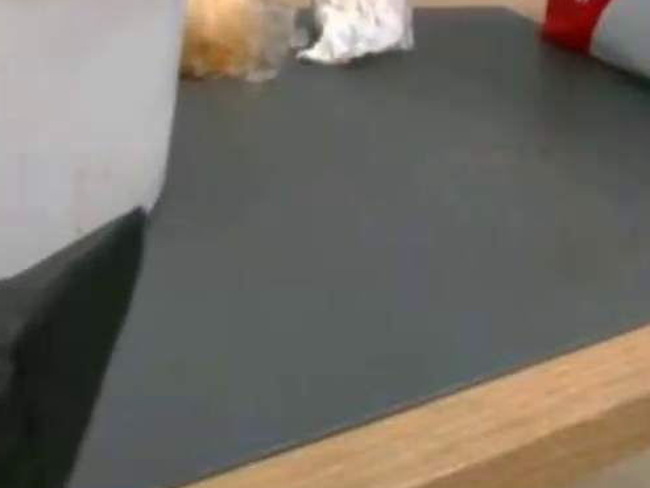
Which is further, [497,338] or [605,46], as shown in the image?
[605,46]

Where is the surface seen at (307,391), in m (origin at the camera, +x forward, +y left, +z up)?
(0.200, 0.005, -0.034)

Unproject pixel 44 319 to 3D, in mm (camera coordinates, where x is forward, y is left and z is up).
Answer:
(87, 37, -7)

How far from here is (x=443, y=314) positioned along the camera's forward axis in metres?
0.23

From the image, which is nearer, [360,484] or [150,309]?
[360,484]

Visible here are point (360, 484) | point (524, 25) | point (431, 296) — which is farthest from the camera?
point (524, 25)

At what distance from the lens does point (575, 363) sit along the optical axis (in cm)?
21.9

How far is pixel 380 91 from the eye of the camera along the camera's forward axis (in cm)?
40.8

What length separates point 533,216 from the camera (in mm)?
297

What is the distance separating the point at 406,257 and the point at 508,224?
0.194 ft

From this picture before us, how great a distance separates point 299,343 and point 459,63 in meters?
0.30

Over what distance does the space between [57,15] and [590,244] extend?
0.22m

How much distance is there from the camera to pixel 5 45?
0.17m

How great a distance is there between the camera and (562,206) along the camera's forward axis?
30.8 centimetres

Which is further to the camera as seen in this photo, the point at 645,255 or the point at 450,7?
the point at 450,7

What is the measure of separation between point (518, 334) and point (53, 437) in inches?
6.93

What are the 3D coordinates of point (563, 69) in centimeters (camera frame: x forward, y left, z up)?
(49.0, -18.7, 10.3)

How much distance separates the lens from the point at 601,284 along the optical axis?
256 millimetres

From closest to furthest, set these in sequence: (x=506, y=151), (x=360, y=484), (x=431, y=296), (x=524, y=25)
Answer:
(x=360, y=484)
(x=431, y=296)
(x=506, y=151)
(x=524, y=25)

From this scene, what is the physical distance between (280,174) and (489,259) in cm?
10.4

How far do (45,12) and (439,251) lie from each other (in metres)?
0.16

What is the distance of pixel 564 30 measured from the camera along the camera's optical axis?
1.767 feet

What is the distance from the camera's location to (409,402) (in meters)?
0.20
